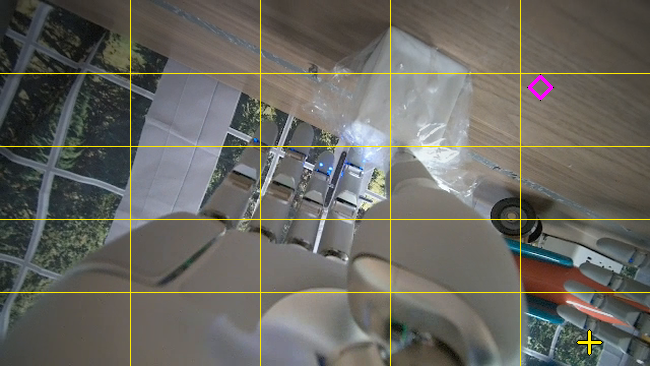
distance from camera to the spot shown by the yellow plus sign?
24.3 inches

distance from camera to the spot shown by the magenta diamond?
4.9 inches

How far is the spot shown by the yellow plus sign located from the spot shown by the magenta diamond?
34.8 inches

